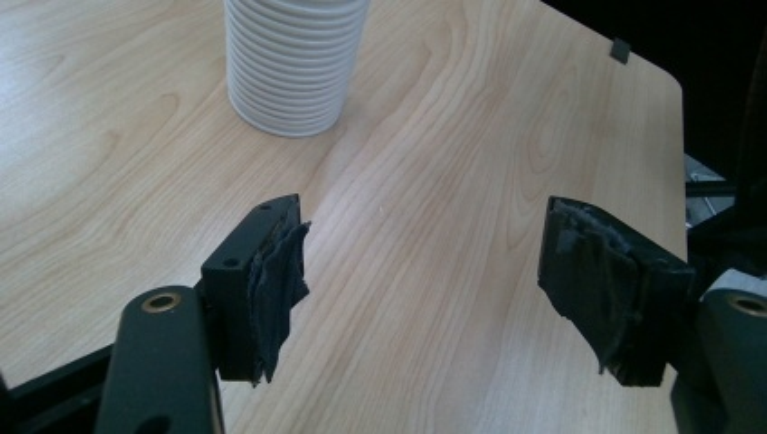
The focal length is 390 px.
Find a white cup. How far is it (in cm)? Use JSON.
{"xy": [293, 38], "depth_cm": 18.8}
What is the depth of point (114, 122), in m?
0.213
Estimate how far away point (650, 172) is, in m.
0.327
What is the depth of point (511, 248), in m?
0.242
